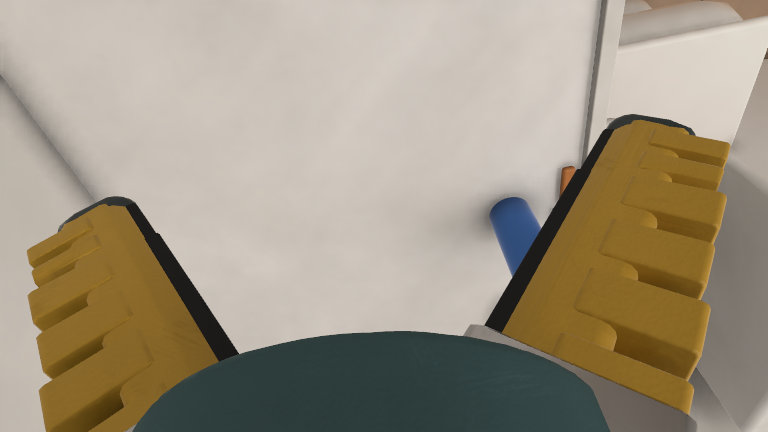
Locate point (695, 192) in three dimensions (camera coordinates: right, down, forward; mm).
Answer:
(54, -4, 78)

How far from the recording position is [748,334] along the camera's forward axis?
1158 millimetres

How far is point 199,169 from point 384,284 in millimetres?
335

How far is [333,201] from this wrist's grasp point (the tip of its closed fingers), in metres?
0.51

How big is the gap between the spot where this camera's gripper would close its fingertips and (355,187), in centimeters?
49.4

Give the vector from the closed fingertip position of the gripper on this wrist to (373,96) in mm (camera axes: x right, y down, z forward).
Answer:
(-9, -138, 411)

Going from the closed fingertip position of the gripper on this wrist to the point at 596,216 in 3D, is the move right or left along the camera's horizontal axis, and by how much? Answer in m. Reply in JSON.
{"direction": "right", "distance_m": 0.041}

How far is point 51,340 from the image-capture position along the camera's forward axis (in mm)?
76

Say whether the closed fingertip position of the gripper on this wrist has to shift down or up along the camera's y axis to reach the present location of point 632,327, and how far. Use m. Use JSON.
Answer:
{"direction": "down", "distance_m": 0.018}

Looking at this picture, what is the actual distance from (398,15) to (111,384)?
1.556ft

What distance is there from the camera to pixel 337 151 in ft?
1.88

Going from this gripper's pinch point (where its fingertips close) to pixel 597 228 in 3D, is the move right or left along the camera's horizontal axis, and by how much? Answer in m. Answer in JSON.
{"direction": "right", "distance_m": 0.040}

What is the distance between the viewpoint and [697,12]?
102.5 centimetres

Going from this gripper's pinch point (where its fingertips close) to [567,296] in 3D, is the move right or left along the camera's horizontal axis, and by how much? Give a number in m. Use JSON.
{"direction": "right", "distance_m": 0.031}

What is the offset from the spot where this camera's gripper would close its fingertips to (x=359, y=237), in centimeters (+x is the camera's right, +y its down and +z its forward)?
(-3.3, 3.5, 55.0)

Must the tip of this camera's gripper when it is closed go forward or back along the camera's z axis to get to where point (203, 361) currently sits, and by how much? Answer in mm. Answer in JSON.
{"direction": "back", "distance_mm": 49}

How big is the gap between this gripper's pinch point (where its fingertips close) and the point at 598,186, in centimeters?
5.5

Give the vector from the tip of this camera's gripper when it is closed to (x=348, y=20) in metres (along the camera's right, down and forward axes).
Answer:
(-0.034, -0.203, 0.355)

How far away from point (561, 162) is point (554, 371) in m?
0.61

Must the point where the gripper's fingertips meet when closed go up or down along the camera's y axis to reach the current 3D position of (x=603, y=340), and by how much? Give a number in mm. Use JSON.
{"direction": "down", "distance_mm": 20}
